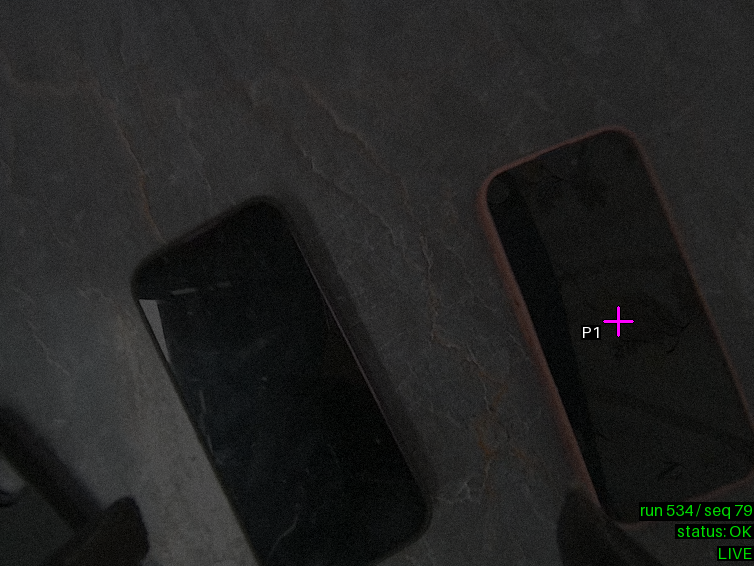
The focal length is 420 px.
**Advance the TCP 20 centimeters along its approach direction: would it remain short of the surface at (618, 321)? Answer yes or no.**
No.

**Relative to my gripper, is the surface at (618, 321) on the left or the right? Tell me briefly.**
Hmm, right.

